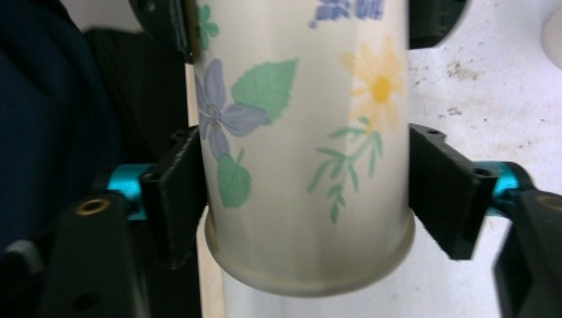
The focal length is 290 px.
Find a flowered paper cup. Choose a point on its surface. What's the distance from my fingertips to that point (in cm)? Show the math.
Where the fingertips would meet: pixel (303, 175), depth ~ 11.2 cm
Flowered paper cup: pixel (301, 68), depth ~ 6.4 cm
Forward = object depth - fingertip depth = 6.4 - 11.2 = -4.8 cm
Right of the fingertips ~ -0.4 cm
Down from the fingertips ~ -2.7 cm
Distance = sqrt(forward**2 + right**2 + down**2) = sqrt((-4.8)**2 + (-0.4)**2 + (-2.7)**2) = 5.5 cm
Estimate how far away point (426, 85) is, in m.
0.196
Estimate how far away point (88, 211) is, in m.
0.069
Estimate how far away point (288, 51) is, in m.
0.063
